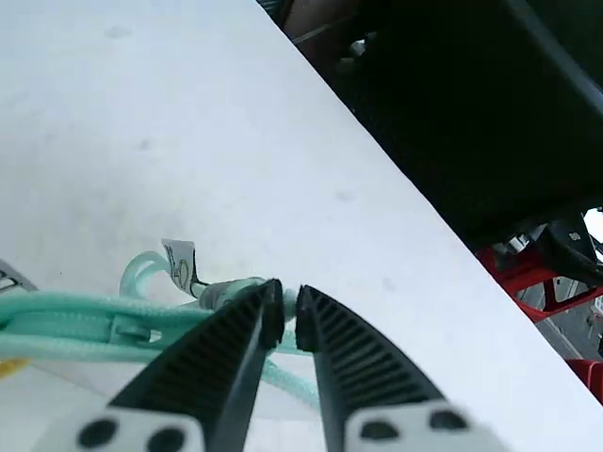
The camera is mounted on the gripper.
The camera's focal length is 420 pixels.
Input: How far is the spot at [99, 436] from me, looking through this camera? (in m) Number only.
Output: 0.071
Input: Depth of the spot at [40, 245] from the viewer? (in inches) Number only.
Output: 11.8
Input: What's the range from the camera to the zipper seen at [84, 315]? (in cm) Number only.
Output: 13.7
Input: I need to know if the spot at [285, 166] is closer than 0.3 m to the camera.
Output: no
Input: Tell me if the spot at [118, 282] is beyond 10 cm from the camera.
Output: yes
